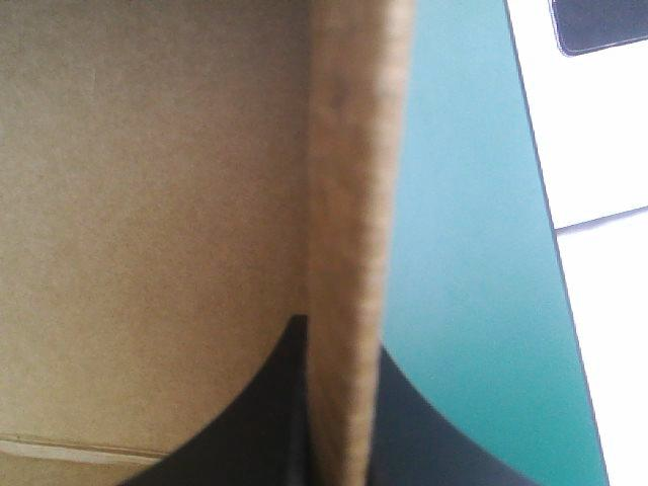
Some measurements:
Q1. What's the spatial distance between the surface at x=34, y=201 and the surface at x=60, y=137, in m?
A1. roughly 0.021 m

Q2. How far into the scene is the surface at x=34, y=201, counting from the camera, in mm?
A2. I'd say 148 mm.

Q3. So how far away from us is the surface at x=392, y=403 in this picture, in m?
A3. About 0.081 m.

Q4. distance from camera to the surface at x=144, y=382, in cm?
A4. 16.3 cm or so.

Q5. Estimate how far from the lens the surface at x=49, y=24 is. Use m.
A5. Maybe 0.136 m.

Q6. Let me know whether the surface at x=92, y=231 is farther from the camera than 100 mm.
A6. Yes

